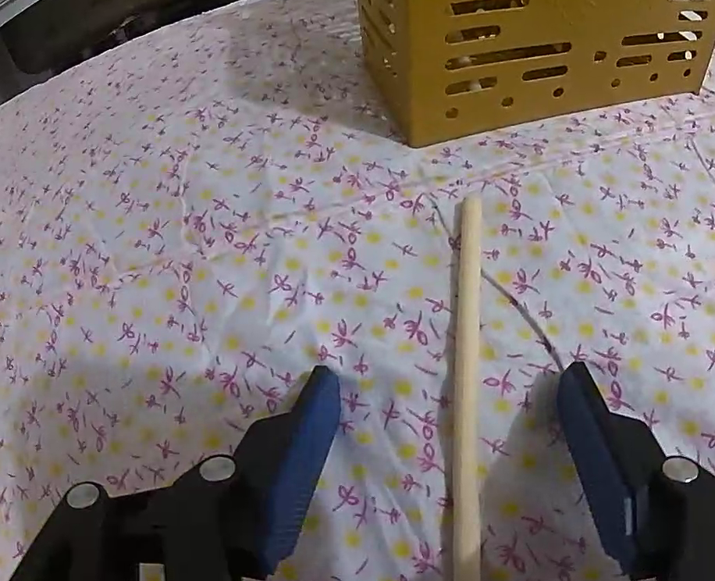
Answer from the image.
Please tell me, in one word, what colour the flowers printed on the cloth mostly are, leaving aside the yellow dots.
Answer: Pink
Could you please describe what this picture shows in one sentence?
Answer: A two-fingered gripper is positioned over a thin wooden stick lying on a flower-patterned cloth, with a yellowish-brown slotted plastic container behind it.
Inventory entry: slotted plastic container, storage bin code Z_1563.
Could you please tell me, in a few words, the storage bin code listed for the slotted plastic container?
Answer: Z_1563
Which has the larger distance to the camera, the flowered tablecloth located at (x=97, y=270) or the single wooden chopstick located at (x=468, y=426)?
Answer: The flowered tablecloth.
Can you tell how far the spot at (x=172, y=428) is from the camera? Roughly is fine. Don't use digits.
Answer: Twelve centimetres.
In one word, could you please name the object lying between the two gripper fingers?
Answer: Stick
